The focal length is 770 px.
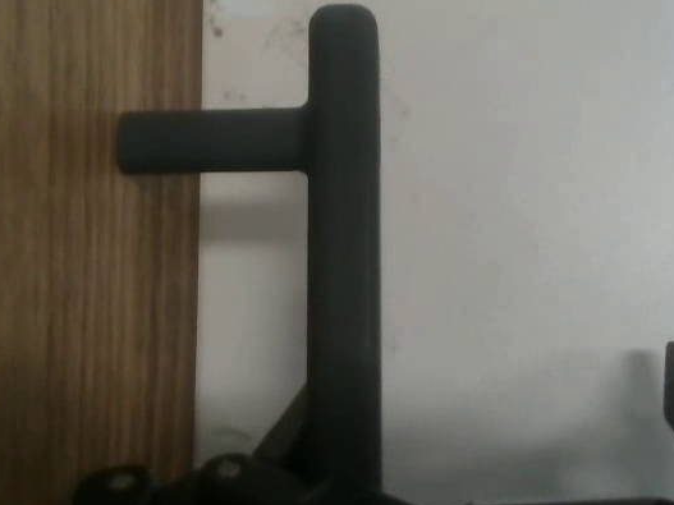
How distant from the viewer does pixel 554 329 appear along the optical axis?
0.707 feet

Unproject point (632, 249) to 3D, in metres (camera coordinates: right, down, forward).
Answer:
(0.082, -0.001, 0.215)

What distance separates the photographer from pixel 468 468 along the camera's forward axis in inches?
8.45

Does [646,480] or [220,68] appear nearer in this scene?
[646,480]

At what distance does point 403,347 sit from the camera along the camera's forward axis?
0.221 metres

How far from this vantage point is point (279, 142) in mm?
152

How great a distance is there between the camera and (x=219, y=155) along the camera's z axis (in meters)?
0.154

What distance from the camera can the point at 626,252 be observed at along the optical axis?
21.5 centimetres

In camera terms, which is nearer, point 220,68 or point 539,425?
point 539,425

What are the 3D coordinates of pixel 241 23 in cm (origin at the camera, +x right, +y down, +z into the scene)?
(-3.0, -7.1, 24.0)

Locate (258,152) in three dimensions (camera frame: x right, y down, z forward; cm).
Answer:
(-1.5, -2.0, 15.3)

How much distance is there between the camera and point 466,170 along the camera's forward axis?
22.4 centimetres

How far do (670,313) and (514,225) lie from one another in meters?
0.048

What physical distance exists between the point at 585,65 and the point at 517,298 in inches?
2.77

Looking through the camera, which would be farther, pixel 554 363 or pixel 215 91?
pixel 215 91

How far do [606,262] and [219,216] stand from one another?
0.371ft

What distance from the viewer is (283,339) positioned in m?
0.226

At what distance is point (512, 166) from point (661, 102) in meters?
0.045

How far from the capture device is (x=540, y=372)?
21.5 cm

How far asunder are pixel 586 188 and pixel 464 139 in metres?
0.037
